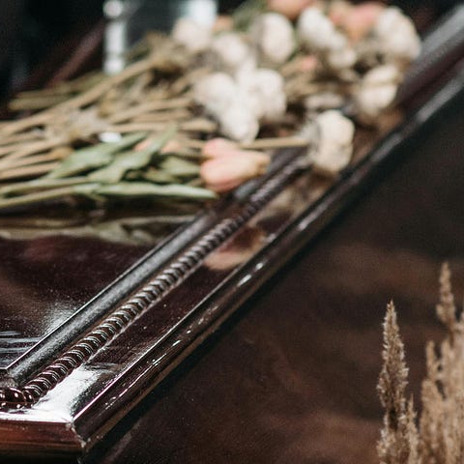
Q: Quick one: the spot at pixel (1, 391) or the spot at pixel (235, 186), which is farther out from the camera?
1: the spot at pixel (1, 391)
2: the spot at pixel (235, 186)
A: 2: the spot at pixel (235, 186)
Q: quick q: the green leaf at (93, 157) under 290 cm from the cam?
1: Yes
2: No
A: 1: Yes
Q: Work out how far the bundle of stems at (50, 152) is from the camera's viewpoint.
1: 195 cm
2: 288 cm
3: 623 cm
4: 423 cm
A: 1: 195 cm
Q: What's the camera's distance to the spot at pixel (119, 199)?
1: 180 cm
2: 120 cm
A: 1: 180 cm
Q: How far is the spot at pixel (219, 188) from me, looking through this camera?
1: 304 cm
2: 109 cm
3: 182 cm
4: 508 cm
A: 3: 182 cm
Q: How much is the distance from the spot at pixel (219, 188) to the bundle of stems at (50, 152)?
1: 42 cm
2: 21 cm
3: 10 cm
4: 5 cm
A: 2: 21 cm
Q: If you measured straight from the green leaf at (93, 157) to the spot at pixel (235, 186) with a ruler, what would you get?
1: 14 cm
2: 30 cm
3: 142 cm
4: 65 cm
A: 1: 14 cm
